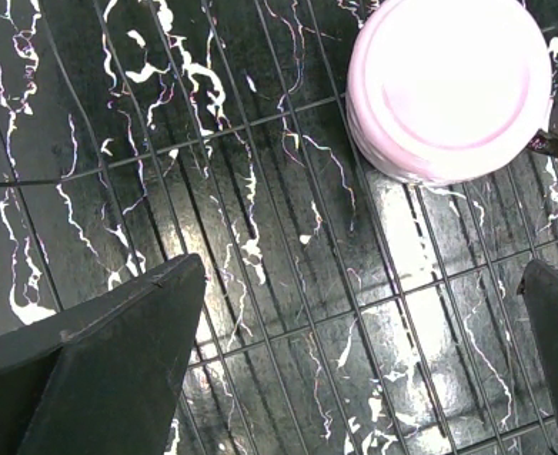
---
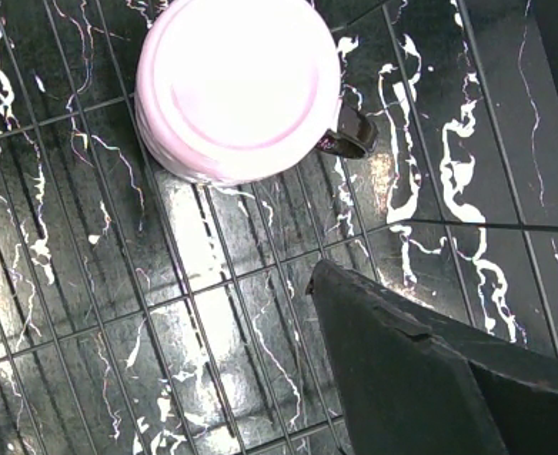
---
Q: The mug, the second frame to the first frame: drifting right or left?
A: right
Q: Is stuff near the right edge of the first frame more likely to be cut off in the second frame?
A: no
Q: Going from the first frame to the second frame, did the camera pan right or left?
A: right
